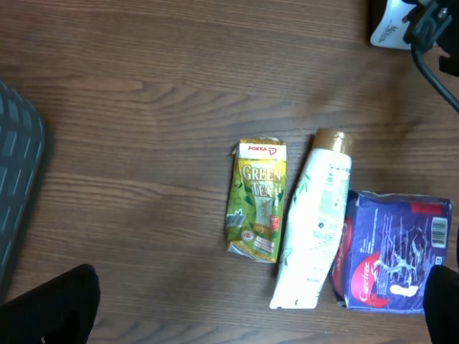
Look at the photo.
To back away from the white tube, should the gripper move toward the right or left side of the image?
left
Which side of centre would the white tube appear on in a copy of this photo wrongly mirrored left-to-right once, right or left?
left
